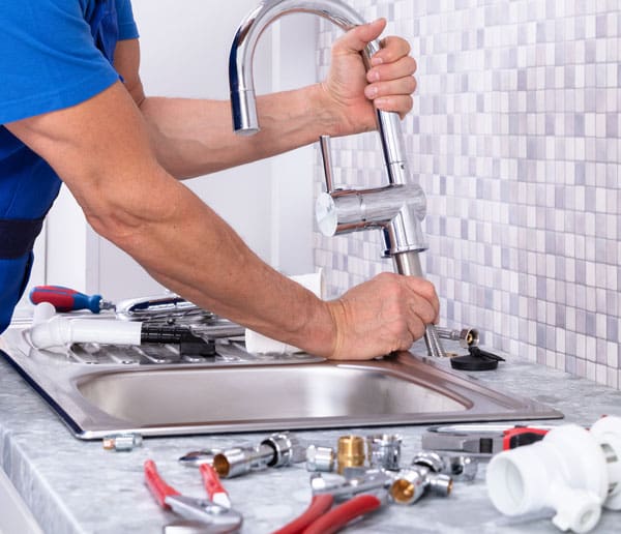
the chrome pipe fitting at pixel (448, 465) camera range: 1.42 metres.
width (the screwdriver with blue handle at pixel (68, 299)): 0.03 metres.
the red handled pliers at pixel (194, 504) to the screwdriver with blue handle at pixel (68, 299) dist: 0.92 metres.
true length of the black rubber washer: 0.05 metres.
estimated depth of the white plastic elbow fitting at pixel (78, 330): 1.95 metres.
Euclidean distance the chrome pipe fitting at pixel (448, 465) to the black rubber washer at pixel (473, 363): 0.44 metres.
